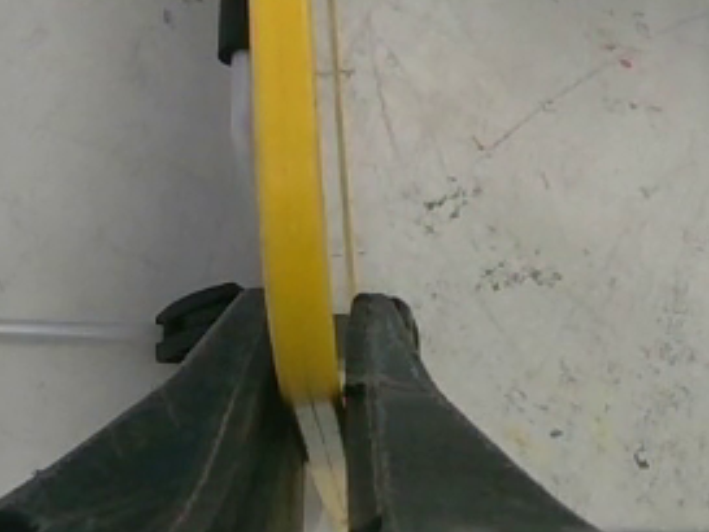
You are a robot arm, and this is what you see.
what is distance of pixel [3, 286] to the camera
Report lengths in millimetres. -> Relative to the camera, pixel [3, 286] sits at a depth of 295 mm.
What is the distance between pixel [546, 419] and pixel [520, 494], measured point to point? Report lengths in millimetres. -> The direct distance between pixel [546, 419] and pixel [520, 494] works out to 267 mm.
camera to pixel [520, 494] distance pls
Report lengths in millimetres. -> Looking through the camera, pixel [520, 494] is about 87 mm away.
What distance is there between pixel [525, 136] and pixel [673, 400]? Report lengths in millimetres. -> Going straight from pixel [525, 136] to pixel [673, 400] covers 100 mm.
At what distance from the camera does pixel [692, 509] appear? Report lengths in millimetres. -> Measured from the camera, pixel [692, 509] is 358 mm away.
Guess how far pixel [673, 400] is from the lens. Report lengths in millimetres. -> From the viewpoint of this photo, pixel [673, 400] is 370 mm away.
